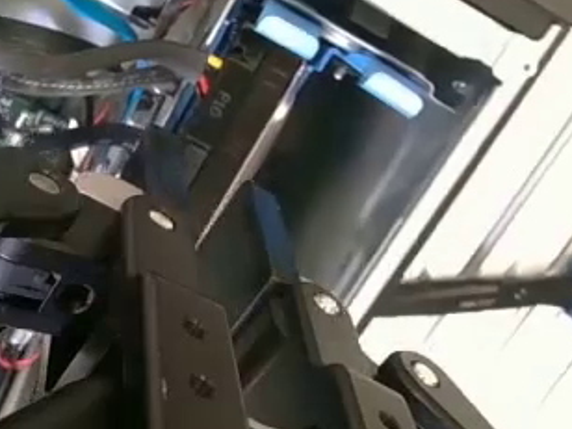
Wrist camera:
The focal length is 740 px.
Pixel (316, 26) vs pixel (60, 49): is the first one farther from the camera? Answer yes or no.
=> no
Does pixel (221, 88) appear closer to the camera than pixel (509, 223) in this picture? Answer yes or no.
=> yes
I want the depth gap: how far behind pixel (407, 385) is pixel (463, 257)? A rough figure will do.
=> around 0.27 m
